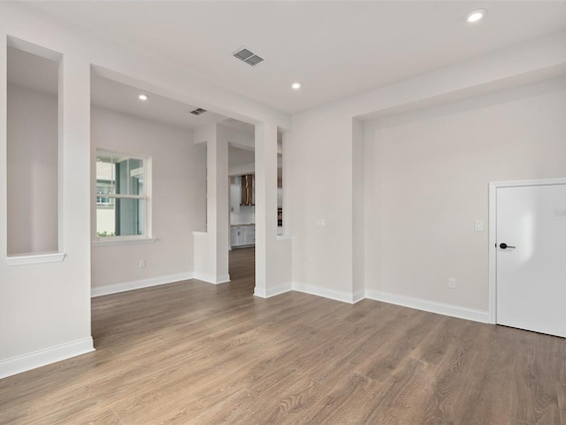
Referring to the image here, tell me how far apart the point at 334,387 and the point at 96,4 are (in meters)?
3.60

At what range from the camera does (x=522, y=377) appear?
8.16 feet

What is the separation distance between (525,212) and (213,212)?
448 centimetres

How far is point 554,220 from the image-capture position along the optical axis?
10.9ft

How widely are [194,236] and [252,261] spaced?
2578 millimetres

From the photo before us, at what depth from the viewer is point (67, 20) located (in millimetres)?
2586

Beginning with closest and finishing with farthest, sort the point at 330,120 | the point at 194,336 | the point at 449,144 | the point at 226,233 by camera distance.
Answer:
the point at 194,336 → the point at 449,144 → the point at 330,120 → the point at 226,233

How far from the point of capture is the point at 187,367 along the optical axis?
253 centimetres

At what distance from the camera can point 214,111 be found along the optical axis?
13.5 feet

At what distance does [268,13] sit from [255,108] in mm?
1956

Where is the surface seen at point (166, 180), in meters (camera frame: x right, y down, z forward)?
(-2.18, -0.61, 5.55)

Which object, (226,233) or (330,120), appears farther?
(226,233)

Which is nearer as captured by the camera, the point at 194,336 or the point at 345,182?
the point at 194,336

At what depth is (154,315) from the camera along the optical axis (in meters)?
3.79

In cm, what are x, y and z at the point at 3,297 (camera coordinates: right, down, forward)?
(-220, 67, 228)

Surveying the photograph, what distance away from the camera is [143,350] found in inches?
111

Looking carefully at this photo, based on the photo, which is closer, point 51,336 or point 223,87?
point 51,336

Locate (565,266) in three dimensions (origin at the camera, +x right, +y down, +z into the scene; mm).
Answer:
(2938, 566, 3260)

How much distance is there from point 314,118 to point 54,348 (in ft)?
14.4

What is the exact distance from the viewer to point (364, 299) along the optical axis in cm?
462

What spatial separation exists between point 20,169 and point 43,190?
1.19ft

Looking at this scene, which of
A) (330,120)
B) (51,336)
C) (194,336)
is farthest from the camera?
(330,120)

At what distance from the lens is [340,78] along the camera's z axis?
3.84 metres
